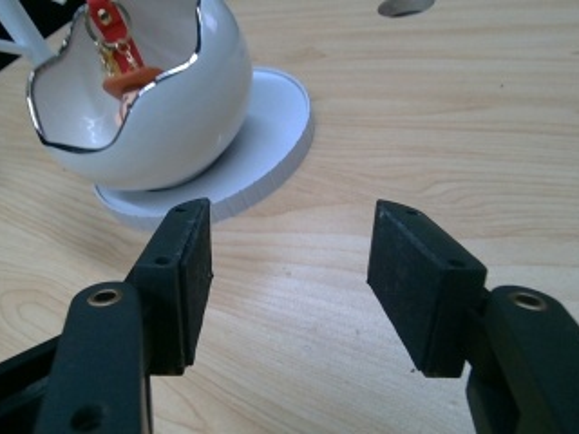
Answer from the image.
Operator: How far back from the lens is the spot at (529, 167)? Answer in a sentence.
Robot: The camera is separated from the spot at (529, 167) by 21.3 centimeters.
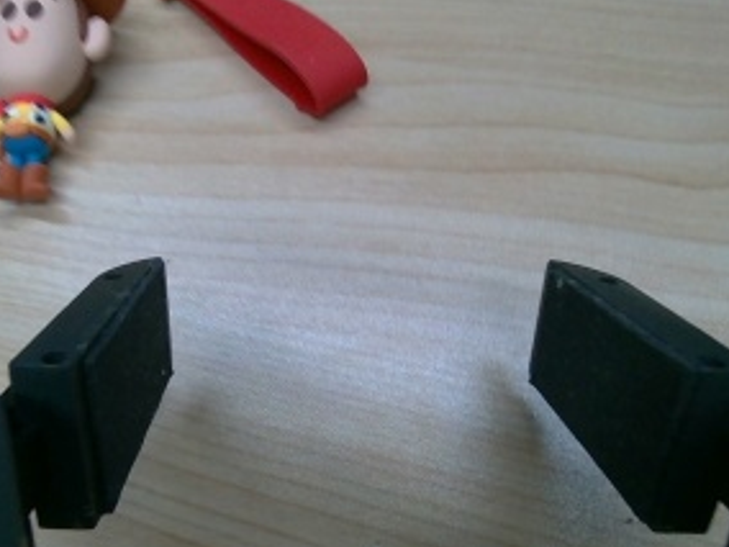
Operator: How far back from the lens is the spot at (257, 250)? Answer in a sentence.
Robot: The camera is separated from the spot at (257, 250) by 12.5 centimeters.
